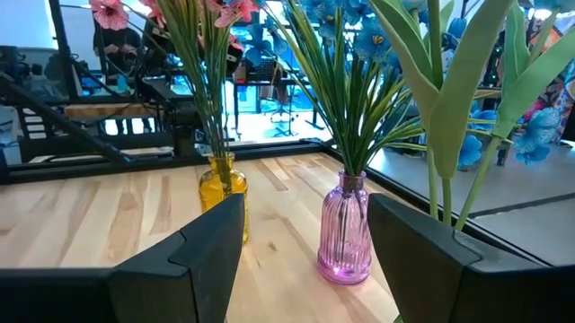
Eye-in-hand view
**Question:** In the image from the wrist camera, what shift lines the gripper up on the leaf seen at (522, 93)?
**Answer:** 14.1 cm right, then 3.0 cm up

**Question:** Would the leaf seen at (522, 93) remain out ahead of the end effector after it moves 20 cm forward?
**Answer:** no

**Question:** Camera-to-green stem seen at (496, 140) range?
**Answer:** 19.6 cm

**Question:** If the hand keeps moving straight where it points, how far until the fingertips are level with the pink blossom seen at (110, 16)?
**Answer:** 23.4 cm

**Question:** In gripper terms, how much left/right and up/down until the tool tip points at the pink blossom seen at (110, 16)?
**Answer:** 19.1 cm left, then 8.9 cm up

**Question:** can u tell if the green stem seen at (496, 140) is left or right of gripper
**Answer:** right

